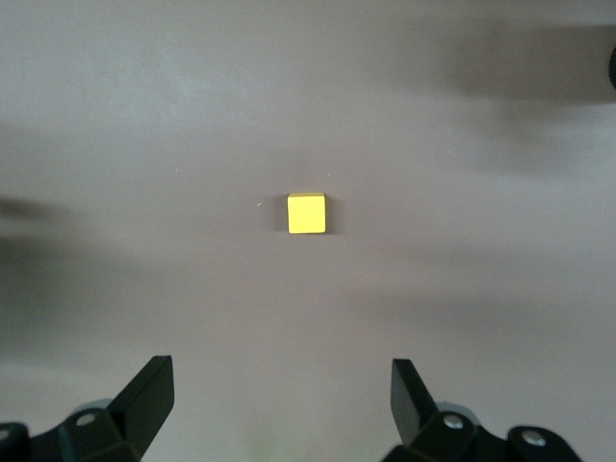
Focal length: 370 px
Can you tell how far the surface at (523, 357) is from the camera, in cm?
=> 58.9 centimeters
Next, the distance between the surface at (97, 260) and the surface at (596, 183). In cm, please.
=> 75.6 centimeters
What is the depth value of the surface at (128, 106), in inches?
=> 21.0 inches
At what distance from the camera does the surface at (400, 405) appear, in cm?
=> 13.7 centimeters
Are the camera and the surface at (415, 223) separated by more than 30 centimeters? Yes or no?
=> Yes
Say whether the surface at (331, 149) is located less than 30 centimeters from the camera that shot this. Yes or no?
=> No
